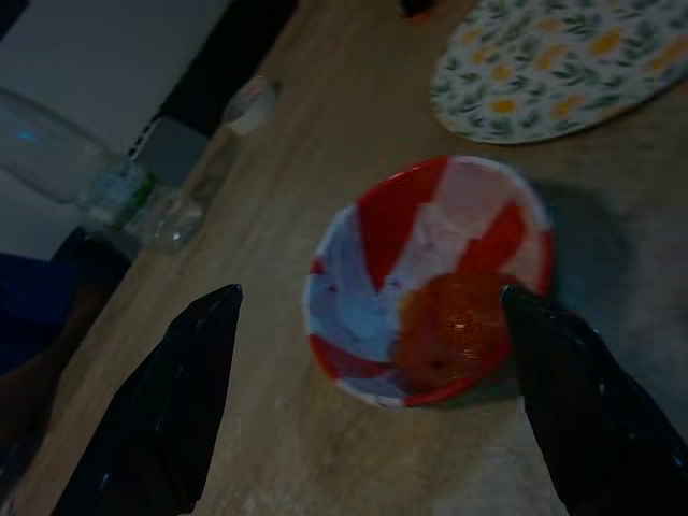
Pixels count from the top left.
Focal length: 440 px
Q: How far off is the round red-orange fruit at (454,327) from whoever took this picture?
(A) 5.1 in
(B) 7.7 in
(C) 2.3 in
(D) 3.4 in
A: B
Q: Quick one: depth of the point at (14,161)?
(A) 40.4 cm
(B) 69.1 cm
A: A
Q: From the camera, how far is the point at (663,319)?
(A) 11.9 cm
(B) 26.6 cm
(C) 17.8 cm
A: C
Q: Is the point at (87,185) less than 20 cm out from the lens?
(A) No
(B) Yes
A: A
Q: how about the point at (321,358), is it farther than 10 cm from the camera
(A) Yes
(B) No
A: A
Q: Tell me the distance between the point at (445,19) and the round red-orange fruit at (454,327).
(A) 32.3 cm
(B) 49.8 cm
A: A
